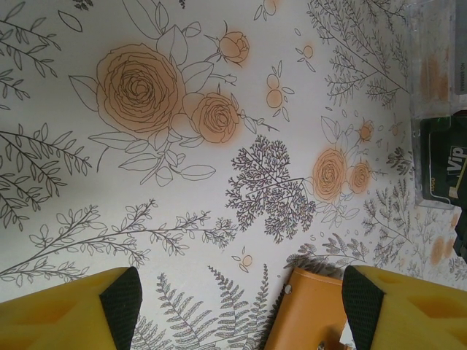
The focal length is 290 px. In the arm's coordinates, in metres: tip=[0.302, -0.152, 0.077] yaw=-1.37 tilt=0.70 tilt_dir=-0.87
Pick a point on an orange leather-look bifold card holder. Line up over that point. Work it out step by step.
Orange leather-look bifold card holder: pixel (311, 317)
Where the gripper would land: (166, 229)
Error right in the image: about 0.100 m
Error up in the image: about -0.084 m
Image right, in the arm's axes = (cos(yaw), sin(yaw)) = (cos(-1.37), sin(-1.37)) = (0.199, -0.980)
Image up, in the arm's axes = (-sin(yaw), cos(yaw)) = (0.980, 0.199)
Move = error right * image right + error up * image up = 0.100 * (0.199, -0.980) + (-0.084) * (0.980, 0.199) = (-0.062, -0.115) m
Goal = tip + move = (0.302, -0.152) + (-0.062, -0.115) = (0.240, -0.267) m
Distance to move = sqrt((-0.062)^2 + (-0.115)^2) = 0.131 m
Already lined up (within 0.02 m)? 0.131 >= 0.02, so no
